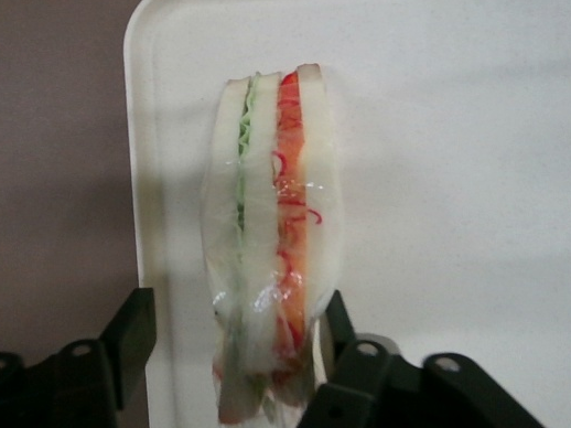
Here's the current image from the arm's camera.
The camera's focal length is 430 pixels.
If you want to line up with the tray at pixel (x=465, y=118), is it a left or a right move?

My answer: right.

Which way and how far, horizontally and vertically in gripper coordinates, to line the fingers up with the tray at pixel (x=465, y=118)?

Shift 107 millimetres right and 69 millimetres up.

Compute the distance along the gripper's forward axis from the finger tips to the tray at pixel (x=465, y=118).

The tray at pixel (x=465, y=118): 54 millimetres.

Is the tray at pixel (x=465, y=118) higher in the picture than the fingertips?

Yes.

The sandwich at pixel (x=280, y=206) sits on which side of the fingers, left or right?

right

